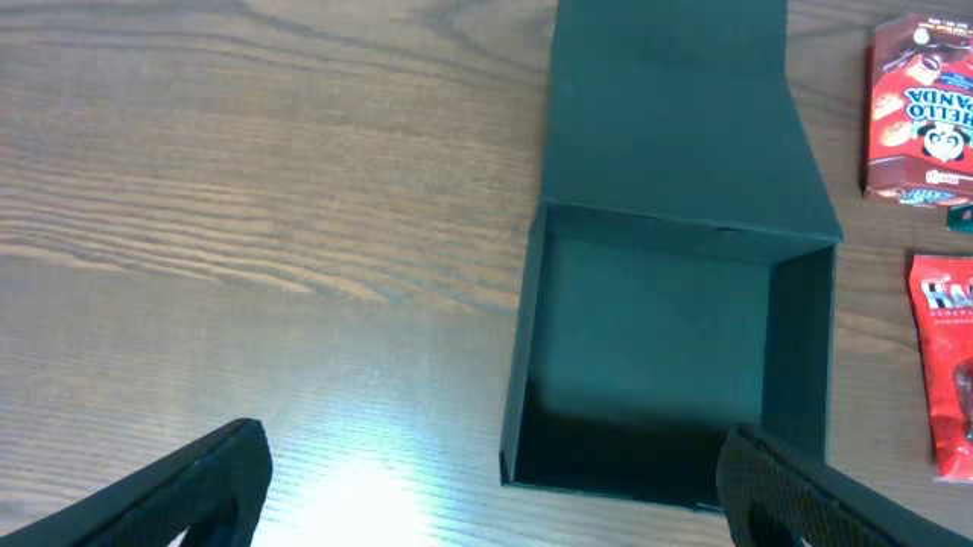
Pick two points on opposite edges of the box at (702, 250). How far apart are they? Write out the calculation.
True span: about 20.1 cm
Opposite edges: (531, 229), (834, 267)
Span in the image = sqrt((834 - 531)^2 + (267 - 229)^2) = 305 px
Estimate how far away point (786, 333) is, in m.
0.36
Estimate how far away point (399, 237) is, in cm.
40.3
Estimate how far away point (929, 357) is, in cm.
37.3
